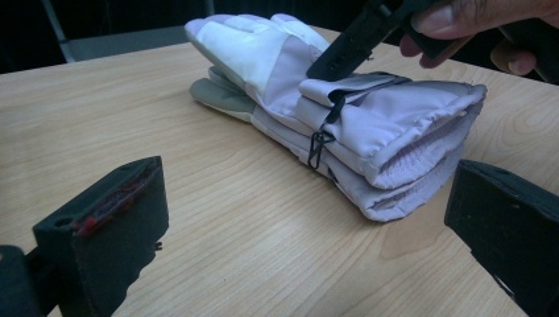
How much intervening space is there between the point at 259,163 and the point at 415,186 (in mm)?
109

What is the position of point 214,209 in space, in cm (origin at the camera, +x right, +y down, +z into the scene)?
(-4.1, 3.1, 17.8)

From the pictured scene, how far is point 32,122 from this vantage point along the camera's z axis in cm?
26.6

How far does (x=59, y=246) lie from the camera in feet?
0.172

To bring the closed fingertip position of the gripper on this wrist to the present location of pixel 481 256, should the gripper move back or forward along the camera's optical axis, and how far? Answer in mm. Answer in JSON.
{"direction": "back", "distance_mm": 36}

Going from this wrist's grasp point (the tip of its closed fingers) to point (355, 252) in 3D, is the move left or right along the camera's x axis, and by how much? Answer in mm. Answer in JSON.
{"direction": "right", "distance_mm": 31}

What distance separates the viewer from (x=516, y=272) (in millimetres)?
68

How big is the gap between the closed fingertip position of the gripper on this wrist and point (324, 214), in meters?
0.070

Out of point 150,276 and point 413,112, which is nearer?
point 150,276

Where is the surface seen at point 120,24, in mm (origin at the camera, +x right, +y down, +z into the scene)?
(-800, -675, 1429)

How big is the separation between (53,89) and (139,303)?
12.52 inches

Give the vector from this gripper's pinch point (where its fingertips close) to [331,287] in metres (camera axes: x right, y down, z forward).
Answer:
(0.015, 0.054, 0.023)

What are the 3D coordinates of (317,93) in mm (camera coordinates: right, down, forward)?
(23, -41, 177)

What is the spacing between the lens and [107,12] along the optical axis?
1.358 metres

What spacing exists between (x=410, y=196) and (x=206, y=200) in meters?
0.128

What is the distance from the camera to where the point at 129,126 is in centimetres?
26.1

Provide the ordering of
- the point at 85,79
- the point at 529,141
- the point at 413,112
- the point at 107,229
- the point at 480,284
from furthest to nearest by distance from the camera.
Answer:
the point at 85,79 → the point at 529,141 → the point at 413,112 → the point at 480,284 → the point at 107,229

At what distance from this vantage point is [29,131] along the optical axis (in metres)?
0.252

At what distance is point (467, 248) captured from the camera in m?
0.155

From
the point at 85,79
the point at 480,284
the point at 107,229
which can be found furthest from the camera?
the point at 85,79

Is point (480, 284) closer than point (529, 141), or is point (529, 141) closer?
point (480, 284)

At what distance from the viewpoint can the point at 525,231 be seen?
0.065 metres

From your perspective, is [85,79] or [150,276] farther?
[85,79]

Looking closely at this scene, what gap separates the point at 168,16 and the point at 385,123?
1.689m

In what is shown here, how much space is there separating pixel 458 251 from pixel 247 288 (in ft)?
0.373

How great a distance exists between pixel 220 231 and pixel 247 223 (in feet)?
0.052

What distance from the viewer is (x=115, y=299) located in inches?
2.49
